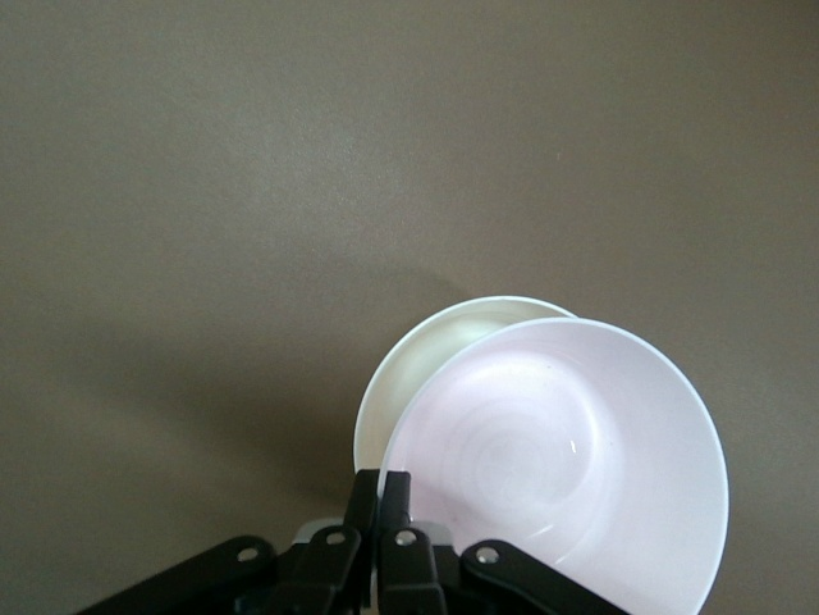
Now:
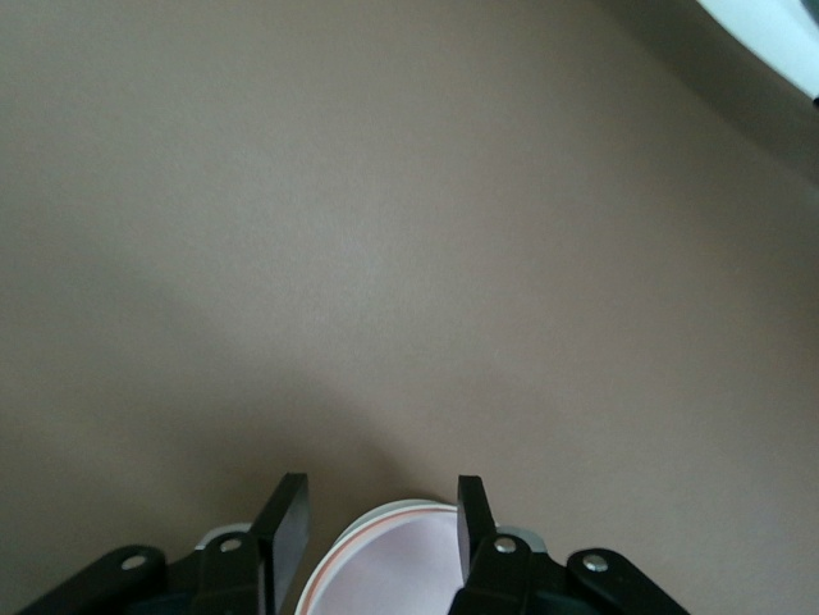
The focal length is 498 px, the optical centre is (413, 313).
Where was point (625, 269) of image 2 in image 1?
[710, 32]
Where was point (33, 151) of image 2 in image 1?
out of view
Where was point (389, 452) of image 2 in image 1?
[459, 284]
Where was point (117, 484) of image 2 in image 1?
[158, 356]
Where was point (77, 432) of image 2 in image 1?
[101, 302]
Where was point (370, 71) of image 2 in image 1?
out of view
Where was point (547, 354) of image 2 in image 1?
[626, 148]
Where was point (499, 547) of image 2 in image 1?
on the gripper
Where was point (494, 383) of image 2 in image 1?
[569, 190]
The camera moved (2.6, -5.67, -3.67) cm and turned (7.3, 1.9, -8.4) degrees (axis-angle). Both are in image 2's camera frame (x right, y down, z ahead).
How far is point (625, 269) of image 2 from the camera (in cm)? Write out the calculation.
Match in image 1: (710, 32)
Lens distortion: small
With the camera's turn undone = (710, 32) rotated by (-7.3, -1.9, 8.4) degrees = (703, 155)
Parallax in y = 155 - 269 = -114 px
Pixels from centre = 155 - 313 = -158 px
Depth = (focal length * move down - pixels from centre * move ahead) / parallax = (498 * (-5.67) - (-158) * (-3.67)) / (-114) = (-2823.66 - 579.86) / (-114) = -3403.52 / (-114) = 29.9 cm
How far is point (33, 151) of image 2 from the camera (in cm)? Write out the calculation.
Match in image 1: out of view, so can't triangulate
Depth: about 24.3 cm
